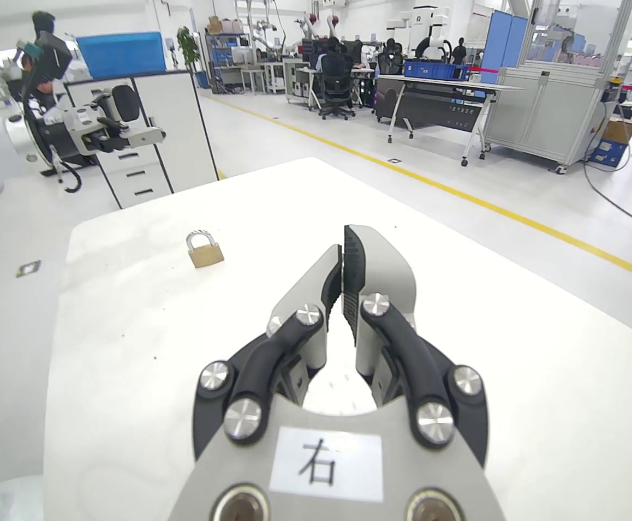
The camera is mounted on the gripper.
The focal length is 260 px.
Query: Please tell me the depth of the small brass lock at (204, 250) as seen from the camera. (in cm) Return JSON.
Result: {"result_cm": 41.7}
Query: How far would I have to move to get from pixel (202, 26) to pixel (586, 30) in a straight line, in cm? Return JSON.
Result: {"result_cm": 638.3}
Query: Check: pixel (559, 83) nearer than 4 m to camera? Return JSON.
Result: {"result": true}
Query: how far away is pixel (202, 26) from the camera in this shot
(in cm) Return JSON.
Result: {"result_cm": 488.6}
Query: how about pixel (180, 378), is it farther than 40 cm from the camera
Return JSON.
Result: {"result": false}
